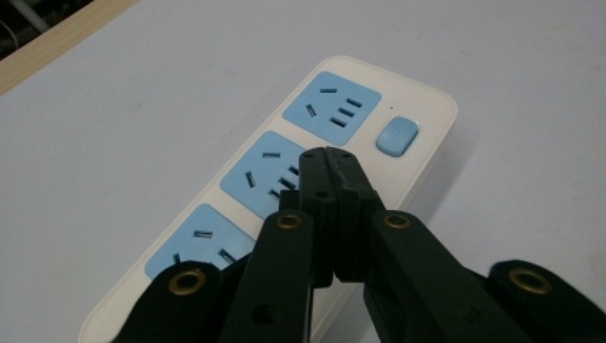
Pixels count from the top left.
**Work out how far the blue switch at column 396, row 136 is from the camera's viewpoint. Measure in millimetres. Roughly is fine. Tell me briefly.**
About 127 millimetres from the camera.

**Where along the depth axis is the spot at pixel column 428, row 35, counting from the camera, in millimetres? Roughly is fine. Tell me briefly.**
187 millimetres from the camera.

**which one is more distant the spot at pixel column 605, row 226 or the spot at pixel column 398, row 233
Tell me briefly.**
the spot at pixel column 605, row 226

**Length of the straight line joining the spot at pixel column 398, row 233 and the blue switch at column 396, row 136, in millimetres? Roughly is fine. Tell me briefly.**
Roughly 66 millimetres in a straight line.

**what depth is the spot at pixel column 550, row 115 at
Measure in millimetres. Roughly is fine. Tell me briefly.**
Somewhere near 149 millimetres.

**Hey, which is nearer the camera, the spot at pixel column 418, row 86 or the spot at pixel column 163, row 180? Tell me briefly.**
The spot at pixel column 418, row 86, by the look of it.

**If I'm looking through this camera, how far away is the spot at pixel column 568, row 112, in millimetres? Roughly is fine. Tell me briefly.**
148 millimetres or so.

